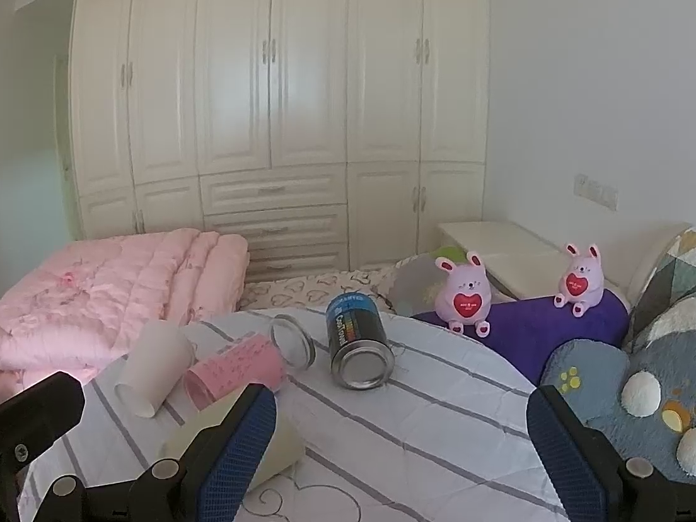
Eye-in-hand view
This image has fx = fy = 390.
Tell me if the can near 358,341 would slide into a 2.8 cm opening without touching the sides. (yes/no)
no
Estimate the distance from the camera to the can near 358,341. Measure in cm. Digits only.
37.4
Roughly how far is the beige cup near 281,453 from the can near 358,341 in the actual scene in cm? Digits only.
13.9
